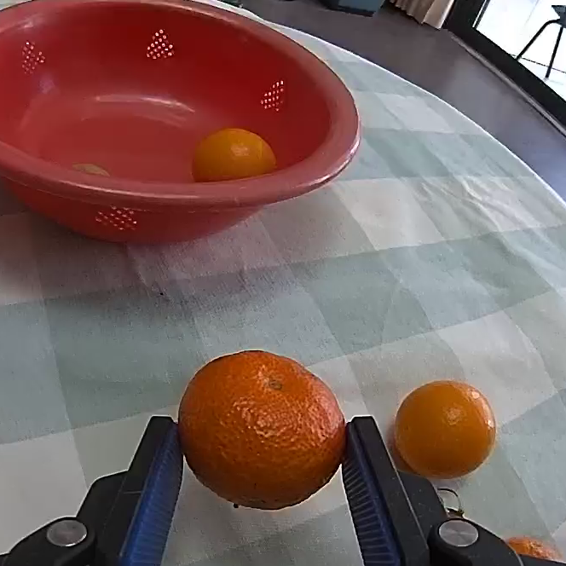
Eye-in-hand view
[request] To place the big mandarin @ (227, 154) at the orange @ (260, 424), would a person move it down or up in the picture?
[reply] Down
[request] From the camera's view, to reach the orange @ (260, 424), which way must the red bowl @ (113, 81) travel horizontally?
[reply] Right
[request] In terms of the image's left and right, which way does the big mandarin go to reach the red bowl @ (113, 81)?
[reply] Left
[request] Does the orange @ (260, 424) lie closer to the camera than the red bowl @ (113, 81), or farther from it?
[reply] Closer
[request] From the camera's point of view, does the orange @ (260, 424) need to move closer or farther to get to the big mandarin?
[reply] Farther
[request] which way does the orange @ (260, 424) move in the image to get to the red bowl @ (113, 81), up or down?
[reply] Up
[request] Estimate the width of the orange @ (260, 424): is it below 50 millimeters? Yes or no?
[reply] Yes
